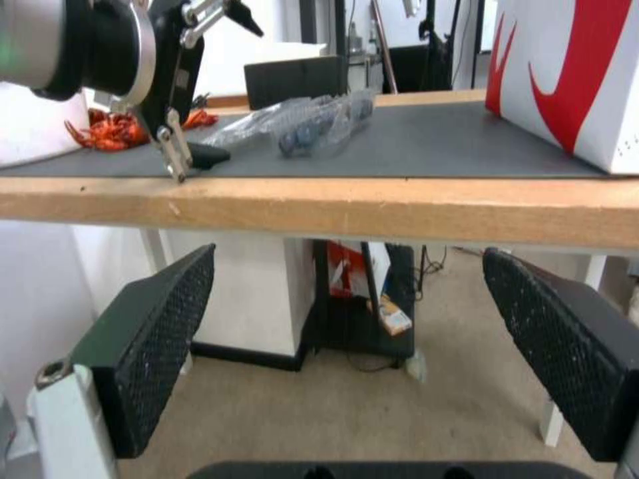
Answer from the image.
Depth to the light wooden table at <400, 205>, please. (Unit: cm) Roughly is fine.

The light wooden table at <400, 205> is at a depth of 23 centimetres.

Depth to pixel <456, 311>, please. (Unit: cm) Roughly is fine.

Pixel <456, 311> is at a depth of 143 centimetres.

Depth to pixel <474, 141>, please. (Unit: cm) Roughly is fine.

Pixel <474, 141> is at a depth of 35 centimetres.

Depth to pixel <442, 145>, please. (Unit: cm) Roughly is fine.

Pixel <442, 145> is at a depth of 35 centimetres.

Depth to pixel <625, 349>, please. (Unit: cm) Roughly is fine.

Pixel <625, 349> is at a depth of 7 centimetres.

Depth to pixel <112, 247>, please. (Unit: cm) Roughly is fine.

Pixel <112, 247> is at a depth of 133 centimetres.

